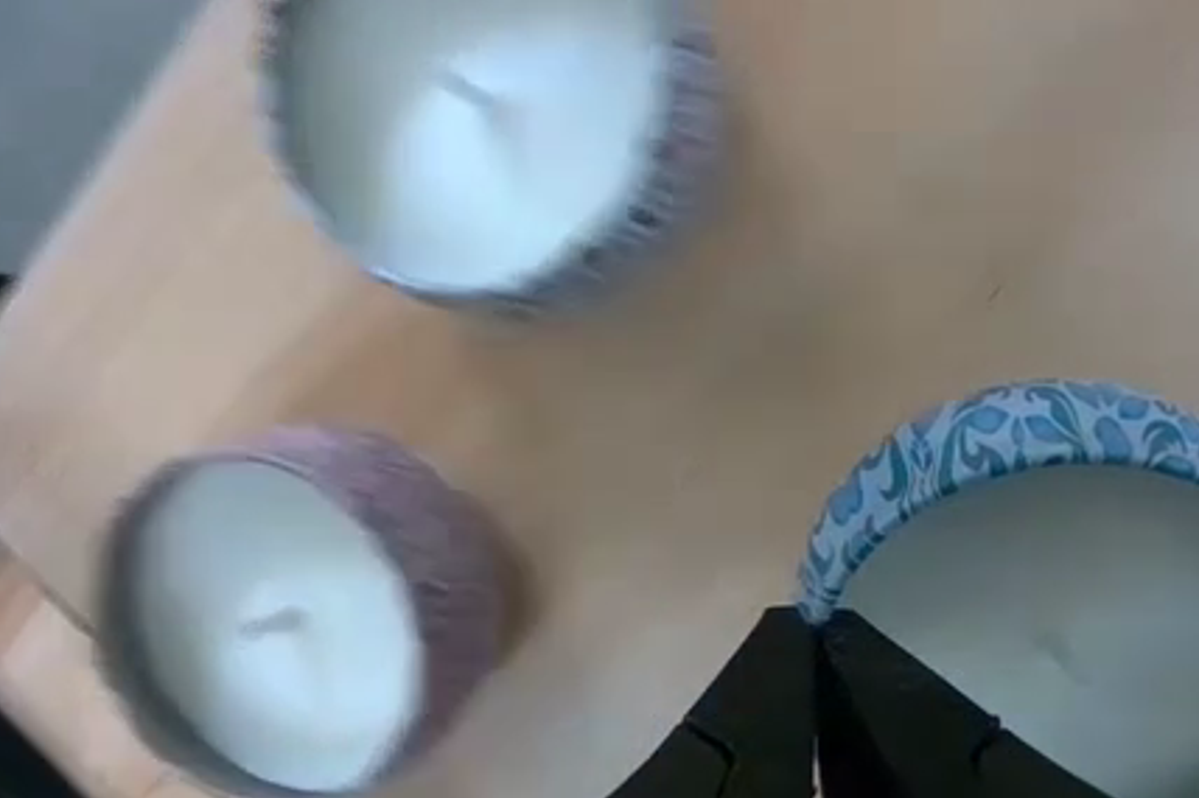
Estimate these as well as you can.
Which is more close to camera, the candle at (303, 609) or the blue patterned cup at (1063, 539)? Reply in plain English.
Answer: The nearer to the camera, of the candle at (303, 609) and the blue patterned cup at (1063, 539), is the blue patterned cup.
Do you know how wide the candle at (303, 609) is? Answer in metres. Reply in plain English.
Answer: The candle at (303, 609) measures 0.064 metres across.
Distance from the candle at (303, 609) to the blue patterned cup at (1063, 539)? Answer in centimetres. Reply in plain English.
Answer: Measured point to point, the blue patterned cup at (1063, 539) and the candle at (303, 609) are 11.6 centimetres apart.
